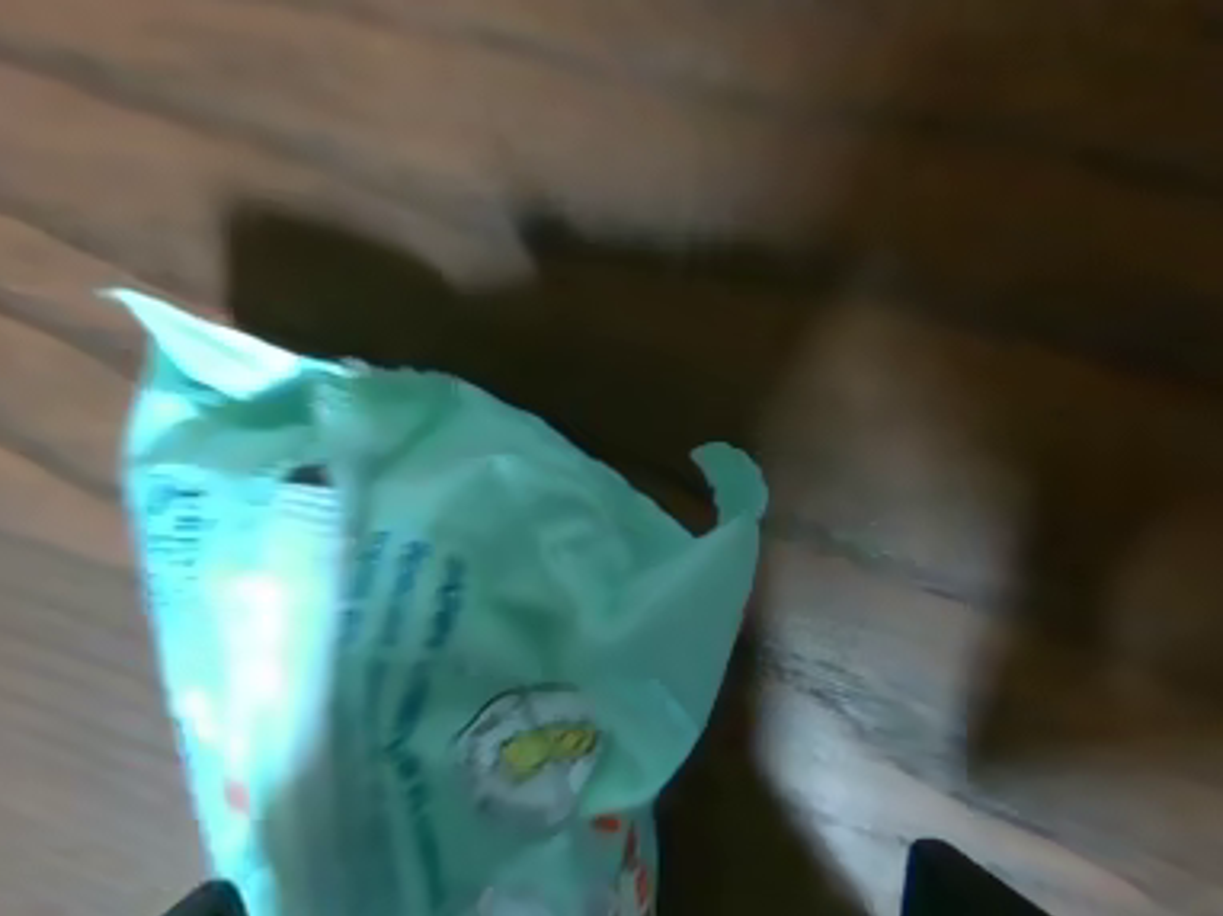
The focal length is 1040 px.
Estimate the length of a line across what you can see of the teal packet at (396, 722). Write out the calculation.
Actual span ≈ 5.1 cm
Endpoints: (177, 722), (702, 722)
Span in the image = 702 − 177 = 525 px
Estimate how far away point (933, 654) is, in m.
0.103
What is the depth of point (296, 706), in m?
0.085
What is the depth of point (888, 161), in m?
0.091
